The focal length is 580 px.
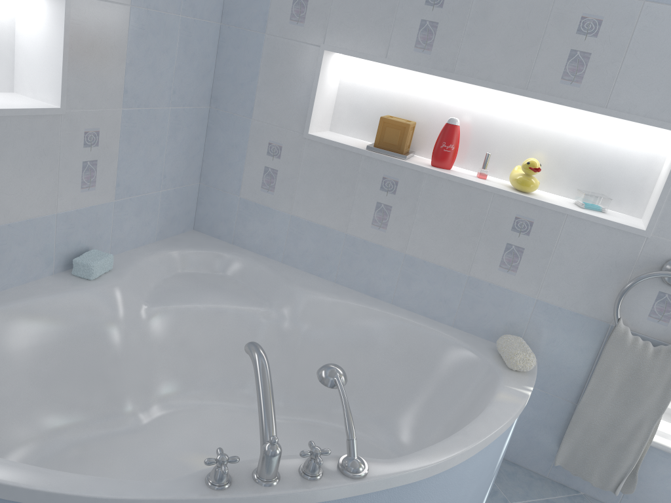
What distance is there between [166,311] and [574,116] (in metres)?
1.61

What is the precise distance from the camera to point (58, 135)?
179 centimetres

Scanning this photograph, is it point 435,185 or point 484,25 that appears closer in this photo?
point 484,25

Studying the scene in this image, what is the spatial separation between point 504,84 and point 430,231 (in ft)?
1.88

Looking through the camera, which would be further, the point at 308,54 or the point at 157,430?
the point at 308,54

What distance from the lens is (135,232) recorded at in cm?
227

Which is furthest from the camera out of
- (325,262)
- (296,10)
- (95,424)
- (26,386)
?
(325,262)

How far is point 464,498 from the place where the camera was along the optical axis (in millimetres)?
1699

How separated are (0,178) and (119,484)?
98 cm

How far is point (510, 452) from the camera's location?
225cm

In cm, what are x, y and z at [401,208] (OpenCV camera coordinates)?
(25, -16, 220)

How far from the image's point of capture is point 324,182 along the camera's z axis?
7.56 feet

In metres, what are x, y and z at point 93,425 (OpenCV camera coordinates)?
(-0.79, 0.57, 1.90)

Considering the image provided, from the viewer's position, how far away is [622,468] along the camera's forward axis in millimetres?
2004

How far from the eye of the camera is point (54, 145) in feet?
5.85

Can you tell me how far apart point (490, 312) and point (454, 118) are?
0.72 metres

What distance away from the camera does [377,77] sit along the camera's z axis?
2.31 meters

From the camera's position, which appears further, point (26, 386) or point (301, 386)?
point (301, 386)

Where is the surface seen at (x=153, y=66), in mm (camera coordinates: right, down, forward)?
(-647, -656, 2059)

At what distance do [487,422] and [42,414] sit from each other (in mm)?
1347

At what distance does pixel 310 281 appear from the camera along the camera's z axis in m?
2.35

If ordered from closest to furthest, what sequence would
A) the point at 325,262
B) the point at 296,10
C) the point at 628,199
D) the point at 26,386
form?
1. the point at 26,386
2. the point at 628,199
3. the point at 296,10
4. the point at 325,262

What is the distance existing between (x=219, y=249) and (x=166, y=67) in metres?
0.76
